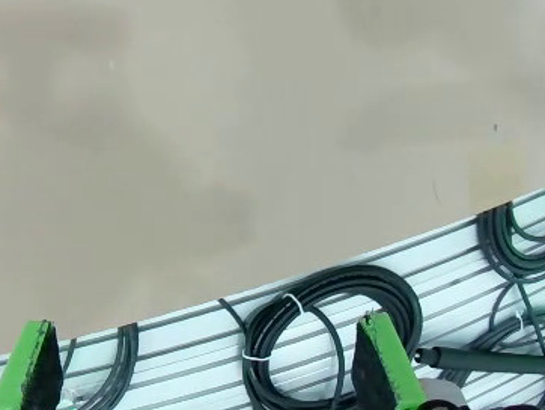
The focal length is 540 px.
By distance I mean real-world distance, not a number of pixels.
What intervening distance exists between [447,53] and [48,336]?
0.263m

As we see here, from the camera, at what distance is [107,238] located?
0.907 feet

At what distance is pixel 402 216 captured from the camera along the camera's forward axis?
321 millimetres

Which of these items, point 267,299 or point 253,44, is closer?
point 253,44

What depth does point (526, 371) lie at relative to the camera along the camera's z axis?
22.55 inches

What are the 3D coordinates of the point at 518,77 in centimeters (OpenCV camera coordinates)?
(15.8, -7.9, 31.5)

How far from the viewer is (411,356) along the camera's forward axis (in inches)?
20.74

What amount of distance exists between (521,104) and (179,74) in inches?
8.52

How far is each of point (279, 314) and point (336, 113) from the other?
0.236 metres

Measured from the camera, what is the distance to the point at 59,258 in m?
0.273

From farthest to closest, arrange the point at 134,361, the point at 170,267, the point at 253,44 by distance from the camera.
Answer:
1. the point at 134,361
2. the point at 170,267
3. the point at 253,44

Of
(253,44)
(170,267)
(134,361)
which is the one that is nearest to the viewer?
(253,44)

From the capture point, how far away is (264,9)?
0.855ft

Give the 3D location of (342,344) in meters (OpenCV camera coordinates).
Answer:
(0.070, 0.135, 0.515)

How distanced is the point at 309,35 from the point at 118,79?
10.0 centimetres

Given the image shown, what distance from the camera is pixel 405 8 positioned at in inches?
11.05

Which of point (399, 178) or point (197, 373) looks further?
point (197, 373)

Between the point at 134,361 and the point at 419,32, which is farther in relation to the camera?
the point at 134,361

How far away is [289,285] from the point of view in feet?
1.557

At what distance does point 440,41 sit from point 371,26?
0.149 feet

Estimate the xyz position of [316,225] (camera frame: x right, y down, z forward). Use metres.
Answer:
(0.025, 0.011, 0.307)

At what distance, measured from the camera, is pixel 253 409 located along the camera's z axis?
1.659 feet

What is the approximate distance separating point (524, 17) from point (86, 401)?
0.472 m
